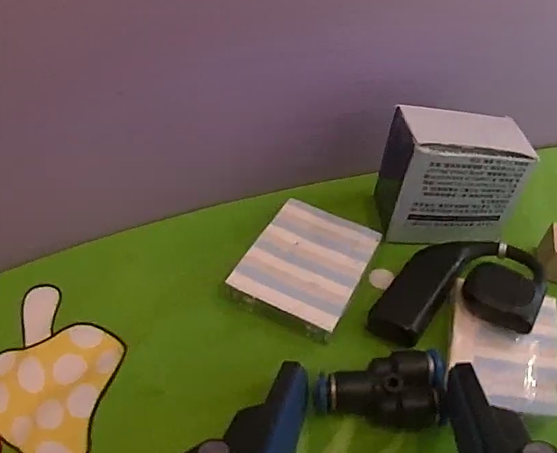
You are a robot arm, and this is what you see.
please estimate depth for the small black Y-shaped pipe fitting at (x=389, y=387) 0.112 metres.
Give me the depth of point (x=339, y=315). 0.133 metres.
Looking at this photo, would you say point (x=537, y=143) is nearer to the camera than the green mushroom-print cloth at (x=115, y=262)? No.
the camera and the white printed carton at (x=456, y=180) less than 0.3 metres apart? Yes.
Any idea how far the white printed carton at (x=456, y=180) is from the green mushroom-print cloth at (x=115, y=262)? 0.132 metres.
